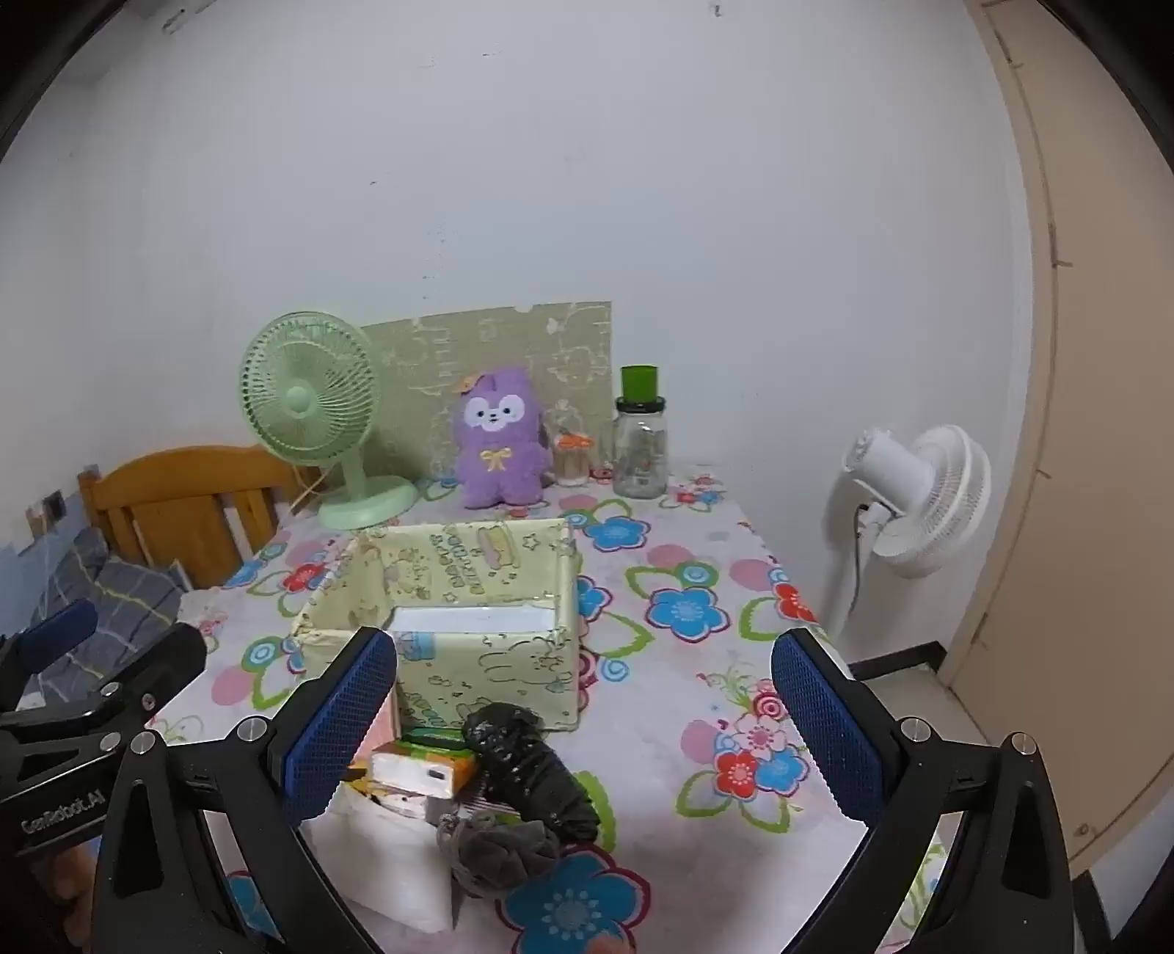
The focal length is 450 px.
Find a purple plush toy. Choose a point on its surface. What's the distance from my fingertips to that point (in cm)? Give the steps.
Where the fingertips would meet: pixel (587, 627), depth ≈ 12.9 cm
Purple plush toy: pixel (501, 441), depth ≈ 64.3 cm
Forward = object depth − fingertip depth = 64.3 − 12.9 = 51.4 cm
Right of the fingertips ≈ -12.0 cm
Down from the fingertips ≈ -12.5 cm
Total distance = √(forward² + right² + down²) = √(51.4² + (-12.0)² + (-12.5)²) = 54.2 cm
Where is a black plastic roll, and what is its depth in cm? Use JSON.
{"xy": [533, 764], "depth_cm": 24.7}
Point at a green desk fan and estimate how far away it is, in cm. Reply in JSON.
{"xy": [316, 419], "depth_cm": 50.9}
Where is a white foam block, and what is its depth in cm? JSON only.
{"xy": [389, 859], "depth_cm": 16.1}
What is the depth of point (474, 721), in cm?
25.4
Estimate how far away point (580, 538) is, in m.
0.562
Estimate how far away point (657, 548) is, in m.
0.533
